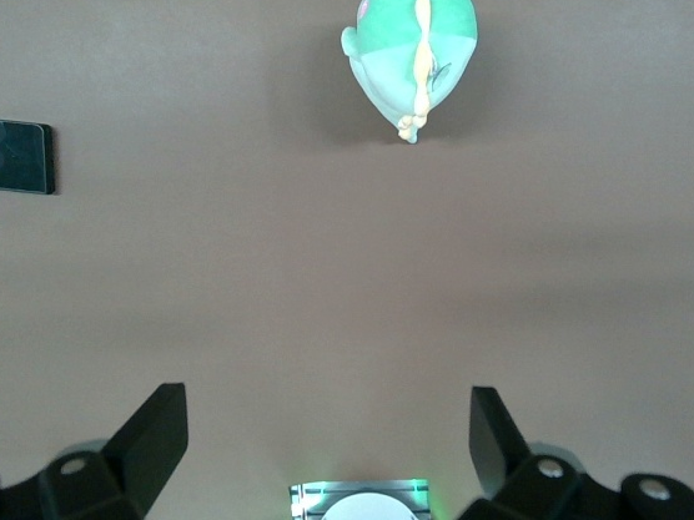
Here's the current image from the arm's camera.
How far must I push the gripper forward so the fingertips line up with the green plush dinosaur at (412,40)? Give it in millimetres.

238 millimetres

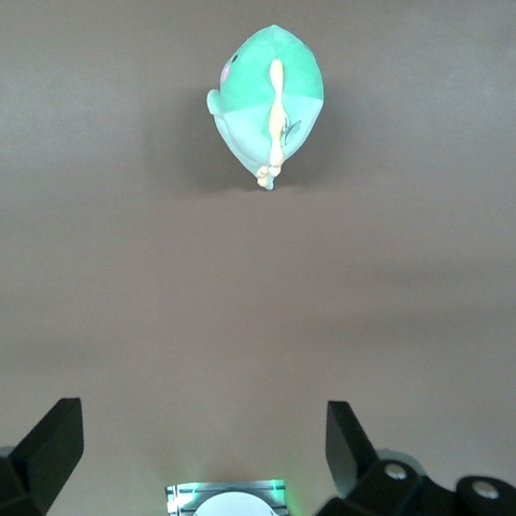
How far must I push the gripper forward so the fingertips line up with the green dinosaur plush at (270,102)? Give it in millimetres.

237 millimetres

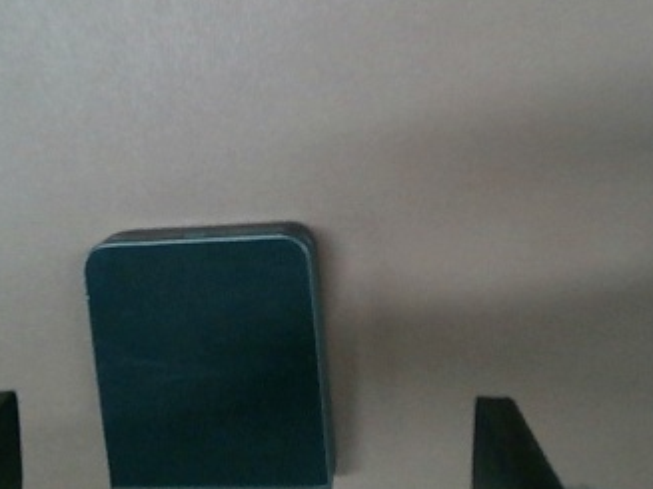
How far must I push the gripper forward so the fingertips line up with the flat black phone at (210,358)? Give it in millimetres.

71 millimetres

